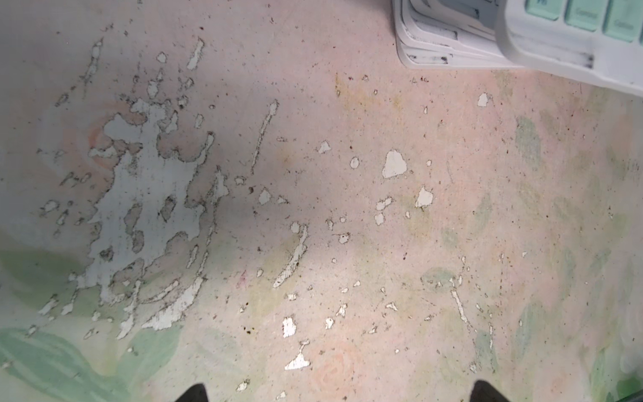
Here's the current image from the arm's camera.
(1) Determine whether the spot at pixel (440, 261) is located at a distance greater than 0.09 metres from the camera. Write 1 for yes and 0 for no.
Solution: 1
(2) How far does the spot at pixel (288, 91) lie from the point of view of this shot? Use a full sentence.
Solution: The spot at pixel (288, 91) appears at a camera distance of 0.173 metres.
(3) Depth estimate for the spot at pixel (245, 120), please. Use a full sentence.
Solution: The distance between the lens and the spot at pixel (245, 120) is 0.166 metres.
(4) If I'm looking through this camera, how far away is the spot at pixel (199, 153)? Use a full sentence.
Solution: The spot at pixel (199, 153) sits 0.159 metres from the camera.
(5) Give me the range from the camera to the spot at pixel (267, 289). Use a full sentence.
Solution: The spot at pixel (267, 289) sits 0.173 metres from the camera.
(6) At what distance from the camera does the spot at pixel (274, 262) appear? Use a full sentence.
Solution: Relative to the camera, the spot at pixel (274, 262) sits at a depth of 0.174 metres.
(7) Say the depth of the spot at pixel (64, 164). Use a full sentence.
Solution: The depth of the spot at pixel (64, 164) is 0.141 metres.
